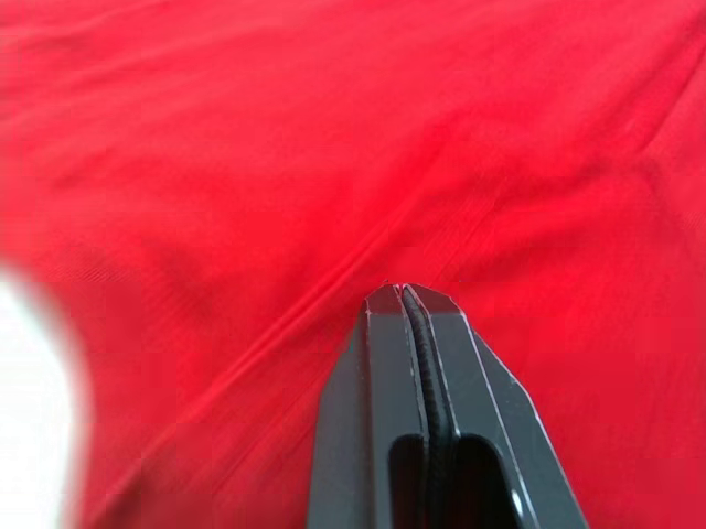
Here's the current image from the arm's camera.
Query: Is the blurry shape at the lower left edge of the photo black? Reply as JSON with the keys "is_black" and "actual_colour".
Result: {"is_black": false, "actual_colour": "white"}
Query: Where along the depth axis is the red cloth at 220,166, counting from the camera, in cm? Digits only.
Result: 13.0
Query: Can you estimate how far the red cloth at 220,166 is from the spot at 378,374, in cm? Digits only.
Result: 9.2
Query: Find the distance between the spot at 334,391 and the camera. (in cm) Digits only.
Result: 6.5
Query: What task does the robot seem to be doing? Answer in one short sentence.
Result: It seems to be handling or smoothing a piece of fabric.
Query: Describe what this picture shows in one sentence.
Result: A dark, closed gripper points at a slightly wrinkled red cloth that fills most of the view, with a blurry white shape at the left edge.
